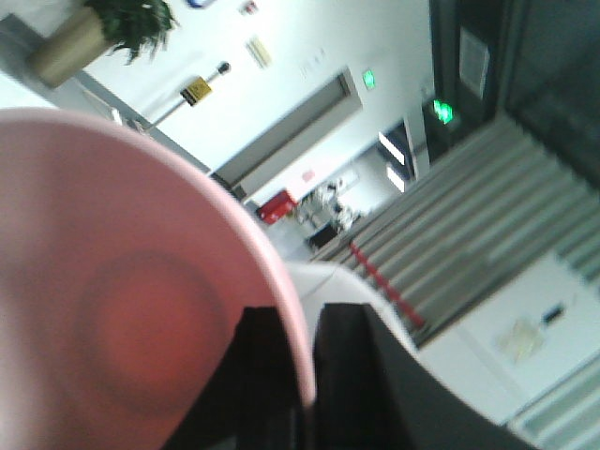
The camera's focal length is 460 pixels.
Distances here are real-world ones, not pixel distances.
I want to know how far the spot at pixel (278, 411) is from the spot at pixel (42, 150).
approximately 3.4 inches
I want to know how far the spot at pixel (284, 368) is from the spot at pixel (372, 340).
approximately 0.8 inches
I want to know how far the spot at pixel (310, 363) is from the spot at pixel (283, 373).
approximately 0.3 inches
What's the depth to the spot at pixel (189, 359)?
approximately 6.0 inches
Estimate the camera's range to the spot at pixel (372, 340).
approximately 3.8 inches
